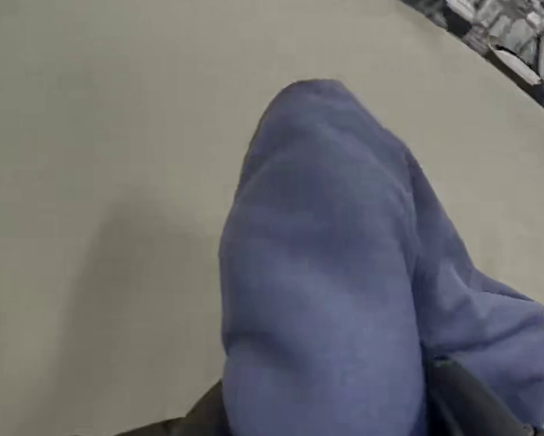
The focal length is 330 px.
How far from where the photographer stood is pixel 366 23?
475mm

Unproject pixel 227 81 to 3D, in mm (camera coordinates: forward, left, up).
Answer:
(258, 41, 111)

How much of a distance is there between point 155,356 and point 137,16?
304 millimetres

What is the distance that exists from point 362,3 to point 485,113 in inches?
13.13

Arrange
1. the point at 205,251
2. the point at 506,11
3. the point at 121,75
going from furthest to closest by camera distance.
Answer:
the point at 506,11 → the point at 121,75 → the point at 205,251

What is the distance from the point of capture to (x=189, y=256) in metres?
0.16

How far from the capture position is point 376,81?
0.35m

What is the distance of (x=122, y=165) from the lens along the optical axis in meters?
0.18

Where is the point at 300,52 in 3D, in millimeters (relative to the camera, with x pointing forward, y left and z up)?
(328, -25, 180)

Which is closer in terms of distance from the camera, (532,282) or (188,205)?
(188,205)

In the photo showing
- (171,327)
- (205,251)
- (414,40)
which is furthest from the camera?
(414,40)

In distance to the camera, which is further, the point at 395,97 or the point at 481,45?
the point at 481,45

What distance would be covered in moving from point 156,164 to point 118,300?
83 mm

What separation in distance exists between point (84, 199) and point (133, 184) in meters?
0.03

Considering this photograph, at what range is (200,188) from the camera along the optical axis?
0.621 feet

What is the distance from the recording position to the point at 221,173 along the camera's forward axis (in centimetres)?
20.2

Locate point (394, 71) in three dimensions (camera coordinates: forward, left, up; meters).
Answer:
(0.388, -0.156, 0.197)

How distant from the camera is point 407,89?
37.1cm

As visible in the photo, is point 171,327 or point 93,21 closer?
point 171,327

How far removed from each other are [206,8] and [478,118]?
41.7cm

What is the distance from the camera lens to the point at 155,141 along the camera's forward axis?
197 mm

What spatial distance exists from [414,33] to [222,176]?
595 mm

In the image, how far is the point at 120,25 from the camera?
0.26m
